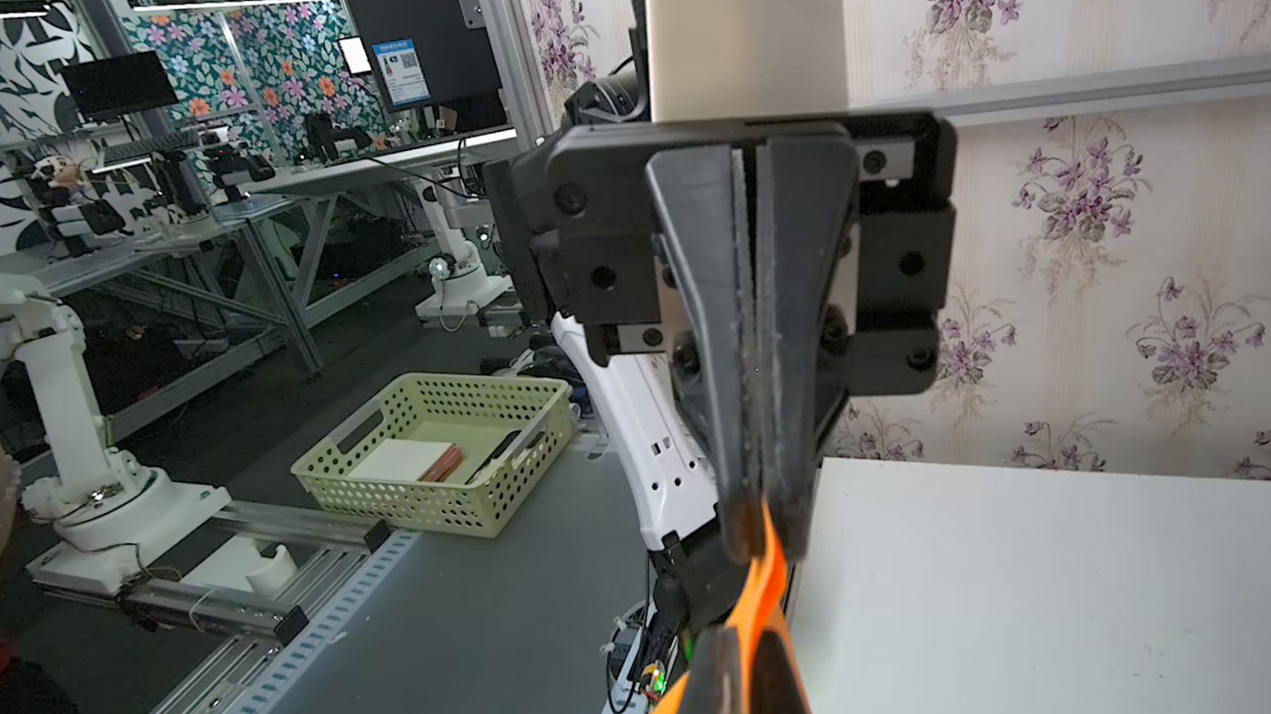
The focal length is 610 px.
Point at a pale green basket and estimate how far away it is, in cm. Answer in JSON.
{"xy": [463, 410], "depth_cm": 92.4}
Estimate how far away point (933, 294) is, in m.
0.160
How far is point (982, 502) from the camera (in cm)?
67.2
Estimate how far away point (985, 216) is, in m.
0.658
